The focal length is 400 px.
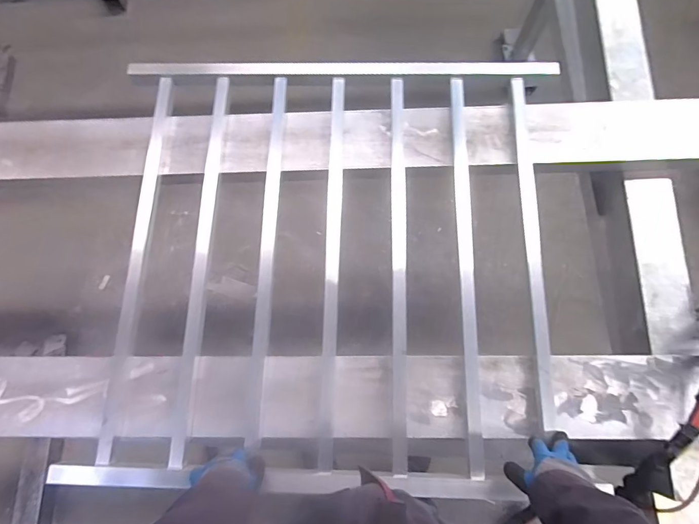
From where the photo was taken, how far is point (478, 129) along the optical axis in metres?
0.907

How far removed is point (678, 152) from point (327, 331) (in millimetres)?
868

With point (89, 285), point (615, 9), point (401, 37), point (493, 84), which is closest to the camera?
point (493, 84)

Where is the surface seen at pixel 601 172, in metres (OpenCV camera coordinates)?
(0.642, -0.226, 1.027)

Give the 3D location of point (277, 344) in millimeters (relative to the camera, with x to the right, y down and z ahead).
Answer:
(-263, 304, 1461)

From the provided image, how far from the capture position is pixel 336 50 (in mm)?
1934

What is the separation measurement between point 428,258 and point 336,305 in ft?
0.700

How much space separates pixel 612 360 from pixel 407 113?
68.4 centimetres

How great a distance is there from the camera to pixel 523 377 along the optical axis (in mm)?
778

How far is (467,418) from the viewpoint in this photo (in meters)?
0.737

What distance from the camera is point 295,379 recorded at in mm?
788

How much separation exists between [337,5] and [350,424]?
1.803 m

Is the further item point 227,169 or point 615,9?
point 615,9

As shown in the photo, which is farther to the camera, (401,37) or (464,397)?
(401,37)

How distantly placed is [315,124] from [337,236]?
314 millimetres

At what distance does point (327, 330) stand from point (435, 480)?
0.327 meters

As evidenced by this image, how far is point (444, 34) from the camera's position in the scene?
1872mm

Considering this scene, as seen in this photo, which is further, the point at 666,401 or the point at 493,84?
the point at 493,84

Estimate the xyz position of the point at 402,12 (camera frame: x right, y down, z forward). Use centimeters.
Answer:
(23.5, -111.1, 180.7)

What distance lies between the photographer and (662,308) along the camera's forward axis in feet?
2.815

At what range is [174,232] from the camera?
5.898 ft

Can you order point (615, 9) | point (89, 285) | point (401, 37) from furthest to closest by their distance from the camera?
1. point (401, 37)
2. point (89, 285)
3. point (615, 9)

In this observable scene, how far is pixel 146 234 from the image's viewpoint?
86.8 cm
